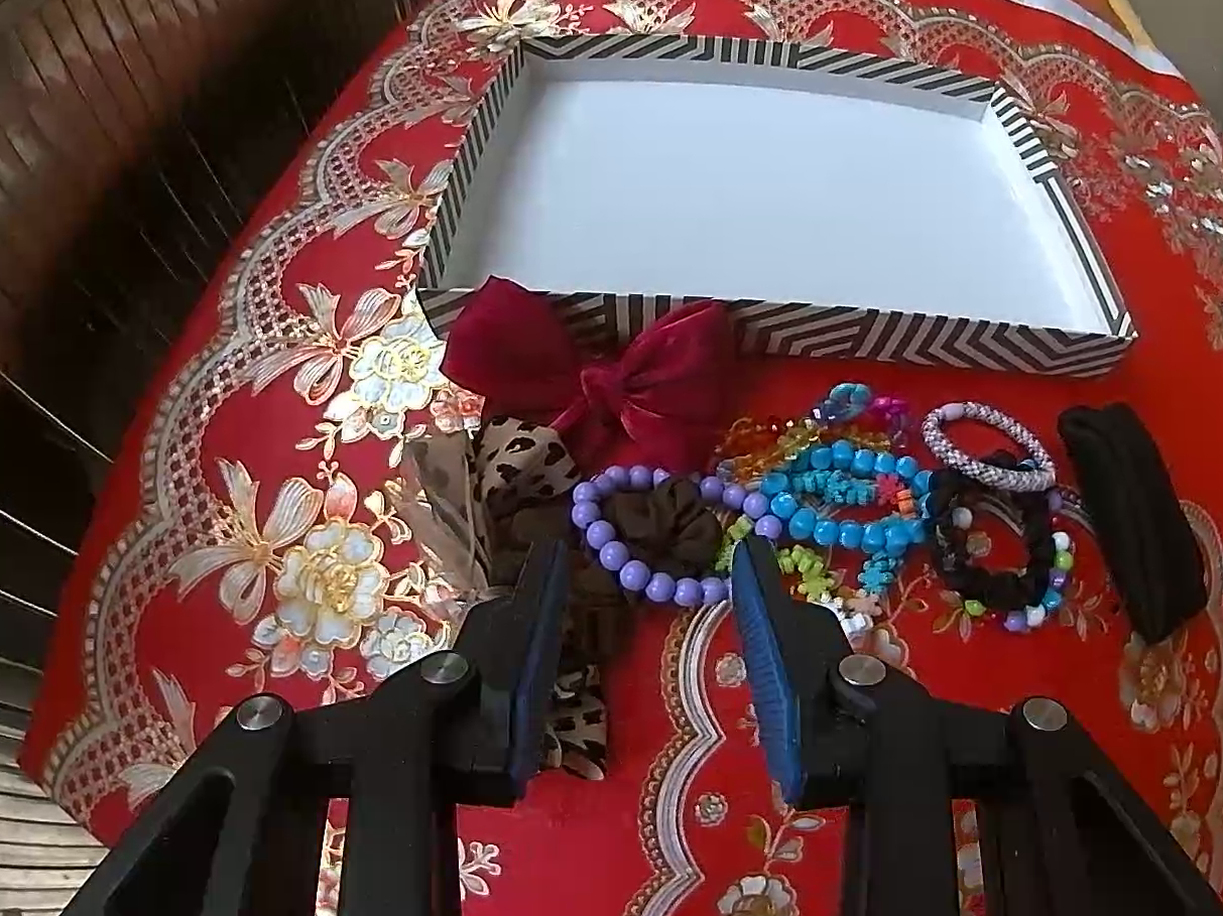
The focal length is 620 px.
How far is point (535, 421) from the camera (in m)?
0.230
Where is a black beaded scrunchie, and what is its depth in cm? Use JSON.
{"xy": [988, 592], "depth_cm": 19.6}
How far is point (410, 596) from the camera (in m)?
0.213
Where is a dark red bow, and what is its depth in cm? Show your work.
Position in the image: (663, 396)
Endpoints: (443, 363), (725, 393)
Span in pixels = √((725 - 443)² + (393 - 363)²) = 284 px
Real span ≈ 10.9 cm
Distance from the camera = focal length · real span / span in pixels = 620 · 10.9 / 284 = 23.8 cm
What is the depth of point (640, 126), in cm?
34.5
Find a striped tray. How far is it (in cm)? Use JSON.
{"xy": [602, 318], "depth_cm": 24.1}
